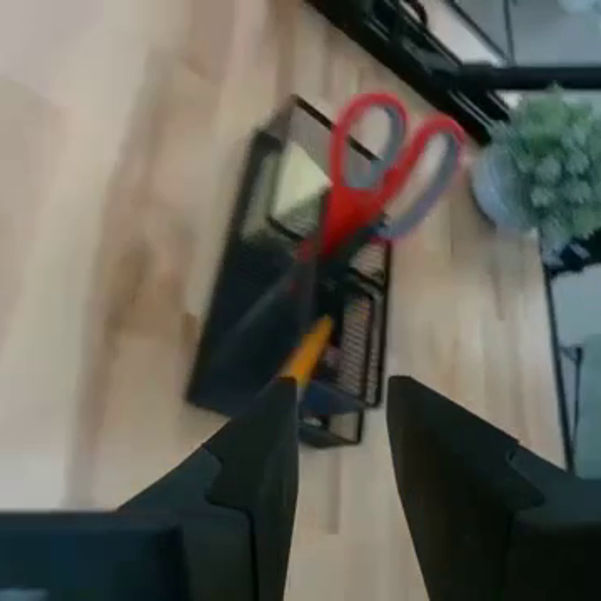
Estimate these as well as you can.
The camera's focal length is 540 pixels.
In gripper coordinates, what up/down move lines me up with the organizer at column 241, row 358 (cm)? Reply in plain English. The up/down offset of the organizer at column 241, row 358 from the tool axis, in the gripper frame, is 7.5 cm down.
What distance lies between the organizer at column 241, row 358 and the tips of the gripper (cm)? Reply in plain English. The straight-line distance between the gripper tips and the organizer is 19.6 cm.
